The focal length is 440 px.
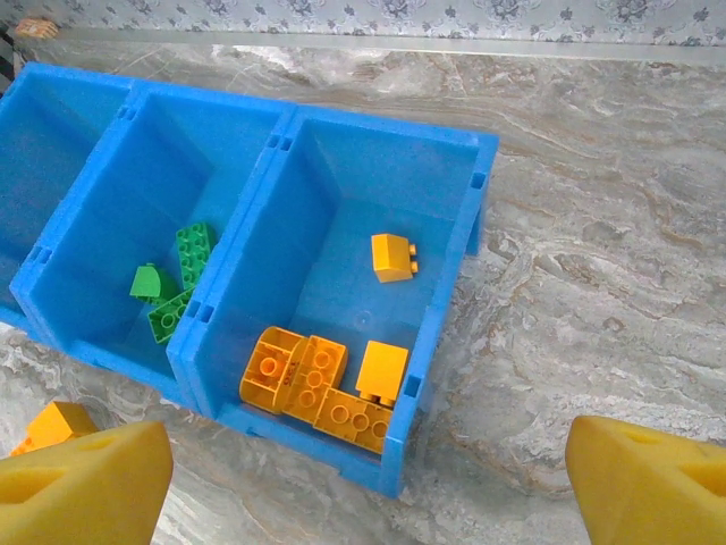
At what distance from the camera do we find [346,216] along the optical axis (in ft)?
1.373

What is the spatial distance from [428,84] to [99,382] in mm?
438

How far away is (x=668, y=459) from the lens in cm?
7.0

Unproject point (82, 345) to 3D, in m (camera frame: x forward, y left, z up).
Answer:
(0.366, 0.235, -0.060)

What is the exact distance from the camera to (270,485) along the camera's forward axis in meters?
0.350

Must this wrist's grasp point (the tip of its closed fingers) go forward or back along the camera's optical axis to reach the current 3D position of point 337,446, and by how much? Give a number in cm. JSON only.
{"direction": "forward", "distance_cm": 20.9}

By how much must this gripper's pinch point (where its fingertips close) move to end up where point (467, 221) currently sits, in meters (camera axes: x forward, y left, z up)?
(0.181, -0.063, 0.067)

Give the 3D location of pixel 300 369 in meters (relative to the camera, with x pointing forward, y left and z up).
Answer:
(0.351, 0.051, -0.076)

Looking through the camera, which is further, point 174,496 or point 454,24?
point 454,24

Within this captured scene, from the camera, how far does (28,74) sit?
0.421 metres

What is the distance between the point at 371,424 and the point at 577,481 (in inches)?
9.71

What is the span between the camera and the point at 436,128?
30.4cm

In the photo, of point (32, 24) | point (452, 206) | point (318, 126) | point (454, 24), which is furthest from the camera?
point (32, 24)

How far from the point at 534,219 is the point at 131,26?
1.990ft

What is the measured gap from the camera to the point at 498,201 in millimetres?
396

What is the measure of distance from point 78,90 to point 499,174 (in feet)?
1.326

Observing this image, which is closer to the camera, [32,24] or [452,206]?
[452,206]

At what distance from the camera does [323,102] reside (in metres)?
0.480

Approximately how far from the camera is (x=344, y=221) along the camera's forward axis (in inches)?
16.41

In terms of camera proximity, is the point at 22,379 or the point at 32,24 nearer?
the point at 22,379

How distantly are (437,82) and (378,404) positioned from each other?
329mm

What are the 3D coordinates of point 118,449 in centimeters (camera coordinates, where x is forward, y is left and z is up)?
(7.7, 4.3, -3.1)

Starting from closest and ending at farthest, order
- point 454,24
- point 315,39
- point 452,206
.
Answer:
1. point 452,206
2. point 454,24
3. point 315,39

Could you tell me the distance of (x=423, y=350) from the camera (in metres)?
0.251

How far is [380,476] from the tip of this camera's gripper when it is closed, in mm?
201

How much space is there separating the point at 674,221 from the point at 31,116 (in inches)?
23.50

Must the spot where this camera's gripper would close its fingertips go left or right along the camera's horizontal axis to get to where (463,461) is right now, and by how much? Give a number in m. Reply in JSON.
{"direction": "right", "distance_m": 0.072}
